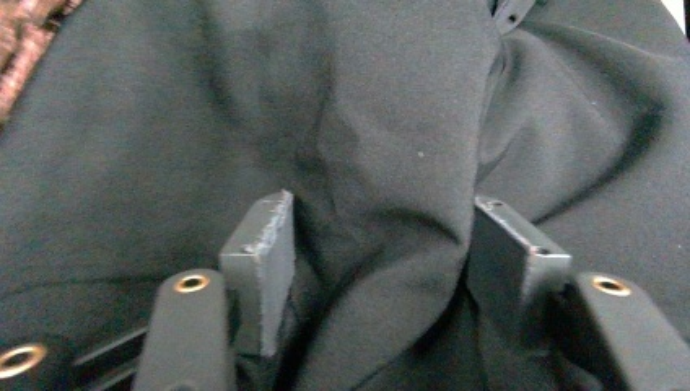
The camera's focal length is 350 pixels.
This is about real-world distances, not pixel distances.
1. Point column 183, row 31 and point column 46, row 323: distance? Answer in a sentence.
The distance is about 8.2 centimeters.
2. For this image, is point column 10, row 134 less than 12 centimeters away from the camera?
yes
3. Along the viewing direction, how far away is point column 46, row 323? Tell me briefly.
Depth: 8.0 centimeters.
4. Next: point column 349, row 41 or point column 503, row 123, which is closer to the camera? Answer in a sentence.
Point column 349, row 41 is closer.
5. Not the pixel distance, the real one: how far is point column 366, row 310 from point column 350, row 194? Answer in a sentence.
They're about 2.8 centimeters apart.
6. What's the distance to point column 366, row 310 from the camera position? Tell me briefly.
Roughly 8.3 centimeters from the viewpoint.
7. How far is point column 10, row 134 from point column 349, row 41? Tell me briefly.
Close to 8.4 centimeters.
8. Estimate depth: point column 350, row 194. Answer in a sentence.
Its depth is about 8.7 centimeters.
